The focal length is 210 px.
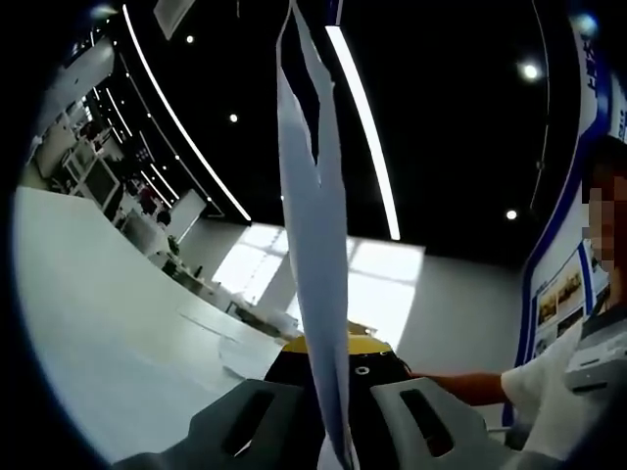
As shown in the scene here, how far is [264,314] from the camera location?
307.3 centimetres

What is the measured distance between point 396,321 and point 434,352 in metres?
0.657

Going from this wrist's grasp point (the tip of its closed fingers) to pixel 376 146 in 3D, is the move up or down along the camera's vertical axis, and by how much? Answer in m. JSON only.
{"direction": "up", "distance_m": 0.892}

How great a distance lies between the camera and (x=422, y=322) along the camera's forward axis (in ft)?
7.307

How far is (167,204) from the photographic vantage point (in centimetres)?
488.5

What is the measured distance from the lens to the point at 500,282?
2080mm

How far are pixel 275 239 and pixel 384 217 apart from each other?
227.9cm

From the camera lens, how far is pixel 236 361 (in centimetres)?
33.4

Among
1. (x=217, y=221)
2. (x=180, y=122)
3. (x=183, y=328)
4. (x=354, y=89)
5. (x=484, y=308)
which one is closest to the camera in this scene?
(x=183, y=328)

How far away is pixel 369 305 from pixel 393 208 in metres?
1.324

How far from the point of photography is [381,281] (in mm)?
2830

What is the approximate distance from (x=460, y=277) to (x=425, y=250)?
2.299 ft

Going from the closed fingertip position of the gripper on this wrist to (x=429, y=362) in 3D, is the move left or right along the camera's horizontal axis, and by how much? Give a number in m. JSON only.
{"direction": "right", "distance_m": 1.117}

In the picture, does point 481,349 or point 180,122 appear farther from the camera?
point 180,122

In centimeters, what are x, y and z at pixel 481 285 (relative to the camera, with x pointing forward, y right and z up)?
(218.6, 197.9, -66.2)

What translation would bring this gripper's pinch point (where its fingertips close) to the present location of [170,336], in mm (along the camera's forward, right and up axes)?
(97, -254, -108)

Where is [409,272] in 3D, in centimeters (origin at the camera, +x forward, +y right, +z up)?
(274.9, 108.3, -52.0)

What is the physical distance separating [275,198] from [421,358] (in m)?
3.679

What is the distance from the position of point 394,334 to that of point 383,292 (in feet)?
2.048

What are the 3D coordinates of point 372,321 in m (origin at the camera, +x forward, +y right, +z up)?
(2.480, 0.511, -1.109)

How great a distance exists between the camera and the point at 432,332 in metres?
2.099

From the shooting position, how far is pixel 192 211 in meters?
4.804

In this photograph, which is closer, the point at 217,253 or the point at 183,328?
the point at 183,328

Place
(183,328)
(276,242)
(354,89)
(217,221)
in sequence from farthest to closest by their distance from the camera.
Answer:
(217,221), (276,242), (354,89), (183,328)

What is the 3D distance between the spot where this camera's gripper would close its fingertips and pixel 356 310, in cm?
273.8

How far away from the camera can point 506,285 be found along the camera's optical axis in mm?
2012

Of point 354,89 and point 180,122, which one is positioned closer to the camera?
point 354,89
